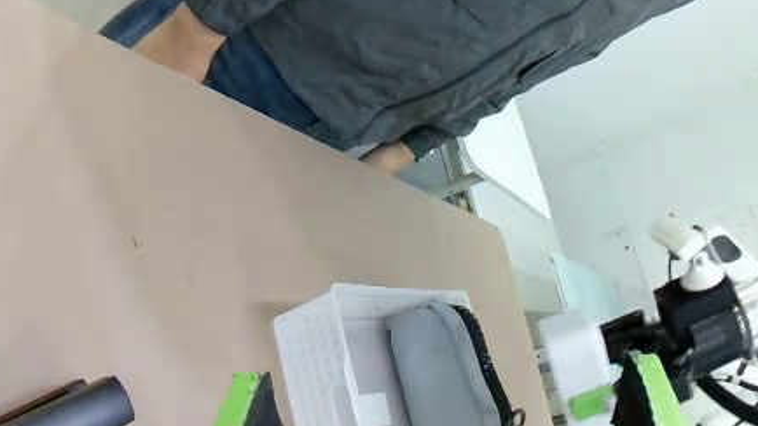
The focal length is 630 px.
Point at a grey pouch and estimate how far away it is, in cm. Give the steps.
Pixel: (435, 367)
Edge pixels: (405, 402), (499, 377)
Span in pixels = √((499 - 405)² + (402 - 377)²) = 97 px
True span ≈ 10.5 cm
Distance from the camera = focal length · true span / span in pixels = 630 · 10.5 / 97 = 68.2 cm
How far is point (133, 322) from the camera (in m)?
0.401
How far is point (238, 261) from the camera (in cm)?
52.3
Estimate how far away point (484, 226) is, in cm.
112.5
